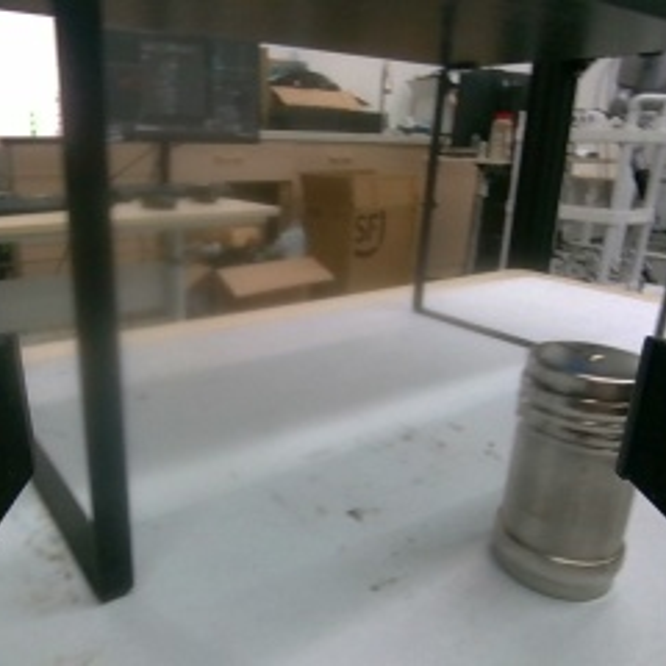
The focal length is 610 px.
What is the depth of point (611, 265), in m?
2.689
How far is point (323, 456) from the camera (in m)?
0.291
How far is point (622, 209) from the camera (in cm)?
267.2
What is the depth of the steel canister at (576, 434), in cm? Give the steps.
Physical size: about 8.6 cm
Edge pixels: (550, 596), (592, 344)
Size in the image = sqrt((592 - 550)^2 + (596 - 344)^2) = 255 px
Distance from the camera = focal length * physical size / size in the image = 610 * 8.6 / 255 = 20.6 cm
